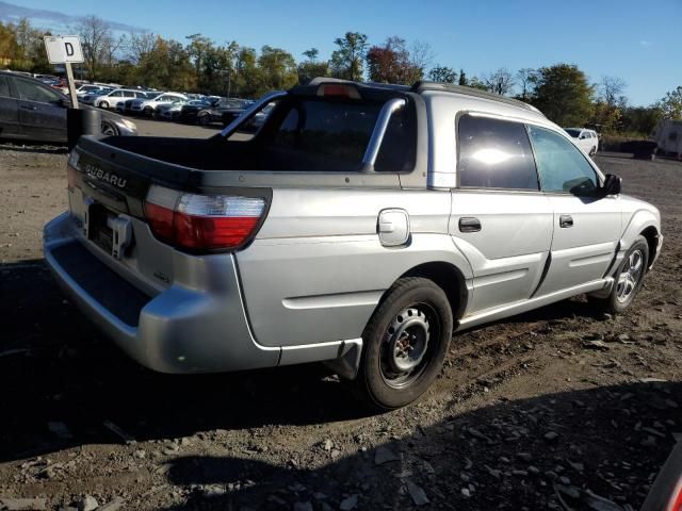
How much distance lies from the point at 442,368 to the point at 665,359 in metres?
1.93

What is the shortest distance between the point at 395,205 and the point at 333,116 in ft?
3.86

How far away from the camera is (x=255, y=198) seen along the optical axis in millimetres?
2631

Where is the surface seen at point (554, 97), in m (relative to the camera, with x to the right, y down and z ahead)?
(25.36, -18.78, 68.19)

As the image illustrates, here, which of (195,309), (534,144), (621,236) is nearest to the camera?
(195,309)

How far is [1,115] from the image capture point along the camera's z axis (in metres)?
12.9

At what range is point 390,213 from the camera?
309 cm

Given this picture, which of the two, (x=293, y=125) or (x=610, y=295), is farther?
(x=610, y=295)

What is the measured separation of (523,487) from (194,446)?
1683mm

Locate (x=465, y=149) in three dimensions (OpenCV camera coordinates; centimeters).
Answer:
(79, -68, 367)

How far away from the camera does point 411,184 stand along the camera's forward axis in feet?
10.7

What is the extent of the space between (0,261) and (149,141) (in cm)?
220

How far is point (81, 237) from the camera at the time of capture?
3.58m

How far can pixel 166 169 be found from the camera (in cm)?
268

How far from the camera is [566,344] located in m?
4.80

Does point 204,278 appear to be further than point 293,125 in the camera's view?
No

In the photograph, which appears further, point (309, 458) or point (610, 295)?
point (610, 295)

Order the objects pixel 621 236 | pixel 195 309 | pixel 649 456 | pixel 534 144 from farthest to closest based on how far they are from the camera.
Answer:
pixel 621 236, pixel 534 144, pixel 649 456, pixel 195 309

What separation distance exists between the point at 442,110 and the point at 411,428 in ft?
6.29

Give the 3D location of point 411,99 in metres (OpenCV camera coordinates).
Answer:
(0.43, -0.94, 3.47)

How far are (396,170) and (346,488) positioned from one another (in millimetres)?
1732

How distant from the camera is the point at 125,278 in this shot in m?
3.07

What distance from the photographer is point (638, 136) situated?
224ft
